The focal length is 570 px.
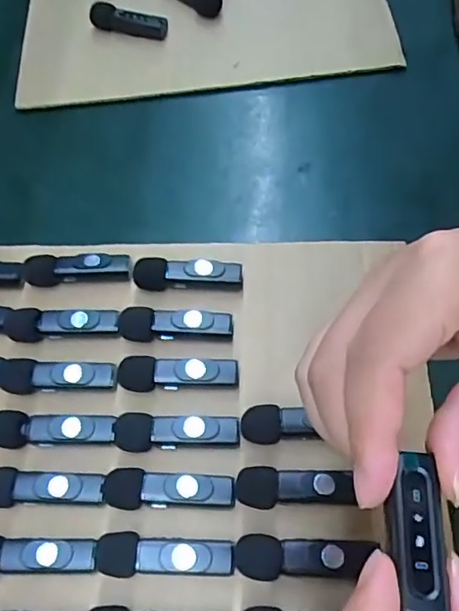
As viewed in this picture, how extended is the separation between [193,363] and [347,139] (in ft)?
0.663

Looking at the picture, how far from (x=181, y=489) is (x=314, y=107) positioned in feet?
0.933

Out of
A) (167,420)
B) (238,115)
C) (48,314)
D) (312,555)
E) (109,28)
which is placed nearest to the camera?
(312,555)

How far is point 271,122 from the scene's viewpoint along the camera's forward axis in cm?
40.9

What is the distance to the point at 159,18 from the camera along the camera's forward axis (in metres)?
0.450

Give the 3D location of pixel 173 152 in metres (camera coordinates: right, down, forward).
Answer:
(-0.039, -0.107, 0.395)

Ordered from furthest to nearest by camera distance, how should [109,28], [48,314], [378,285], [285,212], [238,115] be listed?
[109,28]
[238,115]
[285,212]
[48,314]
[378,285]

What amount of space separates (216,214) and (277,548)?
213mm

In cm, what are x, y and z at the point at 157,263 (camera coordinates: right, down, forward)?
(-4.3, -2.5, 33.9)

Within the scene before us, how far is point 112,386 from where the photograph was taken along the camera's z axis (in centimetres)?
30.8

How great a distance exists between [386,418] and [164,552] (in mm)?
144

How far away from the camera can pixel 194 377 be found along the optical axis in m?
0.300

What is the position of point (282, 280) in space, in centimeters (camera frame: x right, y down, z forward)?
(3.2, -1.5, 34.0)

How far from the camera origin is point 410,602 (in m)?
0.152

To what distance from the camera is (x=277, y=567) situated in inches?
10.12

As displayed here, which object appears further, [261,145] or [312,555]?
[261,145]

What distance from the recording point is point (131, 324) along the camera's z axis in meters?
0.323

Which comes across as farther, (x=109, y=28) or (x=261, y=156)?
(x=109, y=28)

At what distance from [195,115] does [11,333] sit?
0.205m

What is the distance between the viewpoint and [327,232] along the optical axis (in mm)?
360

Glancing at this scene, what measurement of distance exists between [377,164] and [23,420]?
0.900 feet

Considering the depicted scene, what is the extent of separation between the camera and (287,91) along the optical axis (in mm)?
423

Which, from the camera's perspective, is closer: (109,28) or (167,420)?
(167,420)
